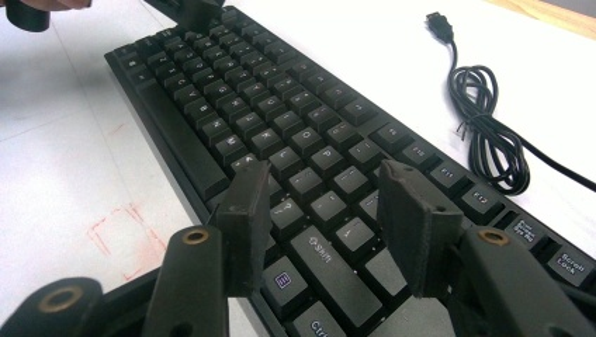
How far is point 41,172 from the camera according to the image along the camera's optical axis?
19.7cm

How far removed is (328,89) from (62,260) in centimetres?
18.3

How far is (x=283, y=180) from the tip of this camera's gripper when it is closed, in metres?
0.054

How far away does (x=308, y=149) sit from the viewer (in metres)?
0.173

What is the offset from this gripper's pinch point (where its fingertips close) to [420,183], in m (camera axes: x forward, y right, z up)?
(-0.028, 0.025, 0.002)

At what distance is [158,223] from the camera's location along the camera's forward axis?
17.0 cm

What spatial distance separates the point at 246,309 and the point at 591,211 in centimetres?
19.0

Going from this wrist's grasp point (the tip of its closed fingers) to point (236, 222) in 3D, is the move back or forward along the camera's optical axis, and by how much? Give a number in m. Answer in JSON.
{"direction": "back", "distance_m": 0.040}

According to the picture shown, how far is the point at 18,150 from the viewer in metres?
0.209

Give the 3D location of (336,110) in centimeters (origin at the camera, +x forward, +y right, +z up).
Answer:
(19.6, 2.5, 3.7)

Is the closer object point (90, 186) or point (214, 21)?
point (90, 186)

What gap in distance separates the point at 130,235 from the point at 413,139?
16.7 centimetres

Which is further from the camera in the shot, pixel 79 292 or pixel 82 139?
pixel 82 139

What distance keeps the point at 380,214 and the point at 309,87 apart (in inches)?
5.11

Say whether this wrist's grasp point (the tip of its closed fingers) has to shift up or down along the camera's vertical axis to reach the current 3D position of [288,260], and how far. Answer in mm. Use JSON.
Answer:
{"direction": "down", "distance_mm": 34}

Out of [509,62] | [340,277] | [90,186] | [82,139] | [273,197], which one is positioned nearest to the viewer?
[340,277]

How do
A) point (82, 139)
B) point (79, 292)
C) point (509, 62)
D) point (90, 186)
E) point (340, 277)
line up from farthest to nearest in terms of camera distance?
point (509, 62) > point (82, 139) > point (90, 186) > point (340, 277) > point (79, 292)

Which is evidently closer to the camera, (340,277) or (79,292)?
(79,292)

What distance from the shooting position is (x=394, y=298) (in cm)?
12.2

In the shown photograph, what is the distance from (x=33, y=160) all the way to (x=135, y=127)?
0.220 ft

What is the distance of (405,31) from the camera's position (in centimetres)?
28.9

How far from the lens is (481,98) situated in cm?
21.7

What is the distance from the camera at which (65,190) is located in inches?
7.34

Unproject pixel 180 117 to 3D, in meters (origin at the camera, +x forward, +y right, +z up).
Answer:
(0.198, -0.076, 0.033)

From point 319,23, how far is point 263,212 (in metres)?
0.269

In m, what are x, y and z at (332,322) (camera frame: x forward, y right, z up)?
(0.118, 0.014, -0.060)

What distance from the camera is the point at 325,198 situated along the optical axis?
151 mm
